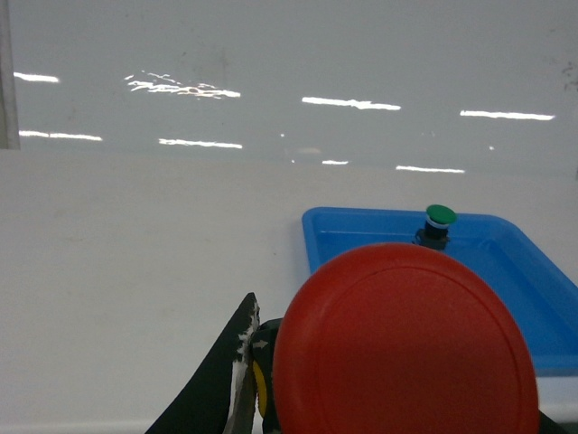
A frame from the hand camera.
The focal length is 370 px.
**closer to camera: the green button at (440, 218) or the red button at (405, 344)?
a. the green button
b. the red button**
b.

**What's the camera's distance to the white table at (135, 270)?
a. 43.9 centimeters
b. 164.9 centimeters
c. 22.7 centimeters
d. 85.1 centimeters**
a.

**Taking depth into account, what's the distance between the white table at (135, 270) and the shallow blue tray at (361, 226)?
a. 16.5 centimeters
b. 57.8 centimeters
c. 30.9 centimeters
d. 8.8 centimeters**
c.

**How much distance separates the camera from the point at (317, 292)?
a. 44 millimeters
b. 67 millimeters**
b.

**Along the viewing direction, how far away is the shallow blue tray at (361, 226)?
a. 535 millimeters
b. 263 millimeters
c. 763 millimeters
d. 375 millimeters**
a.

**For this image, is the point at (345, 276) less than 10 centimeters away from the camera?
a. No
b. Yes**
b.

